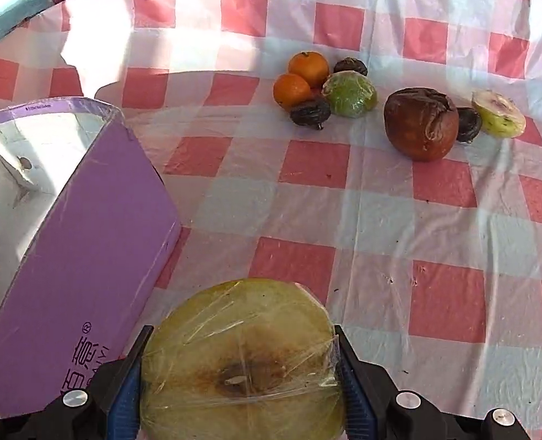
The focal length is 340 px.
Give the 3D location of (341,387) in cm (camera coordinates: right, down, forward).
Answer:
(2.2, 4.9, 9.0)

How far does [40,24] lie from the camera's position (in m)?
0.335

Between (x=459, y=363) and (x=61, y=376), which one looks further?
(x=459, y=363)

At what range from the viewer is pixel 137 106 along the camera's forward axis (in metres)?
0.392

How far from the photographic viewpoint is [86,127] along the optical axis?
8.50 inches

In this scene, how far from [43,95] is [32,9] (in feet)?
6.535

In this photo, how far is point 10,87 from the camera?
31.9cm

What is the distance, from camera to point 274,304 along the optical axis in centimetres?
10.2

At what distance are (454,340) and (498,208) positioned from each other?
0.126 metres

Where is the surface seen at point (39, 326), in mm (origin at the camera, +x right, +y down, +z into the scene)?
(-109, 49, 128)

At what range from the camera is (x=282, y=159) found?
0.985 feet

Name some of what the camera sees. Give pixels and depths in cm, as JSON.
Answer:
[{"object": "wrapped green fruit", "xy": [350, 92], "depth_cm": 31.3}, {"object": "halved fruit", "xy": [242, 377], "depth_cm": 8.8}, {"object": "shrivelled brown fruit", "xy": [421, 124], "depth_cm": 24.5}]

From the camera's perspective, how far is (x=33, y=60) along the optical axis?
0.342 meters

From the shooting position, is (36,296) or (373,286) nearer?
(36,296)

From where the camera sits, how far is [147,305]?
0.229 meters

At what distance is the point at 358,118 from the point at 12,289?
318mm

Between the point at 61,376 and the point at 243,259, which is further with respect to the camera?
the point at 243,259

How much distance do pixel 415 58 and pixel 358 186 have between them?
0.721ft
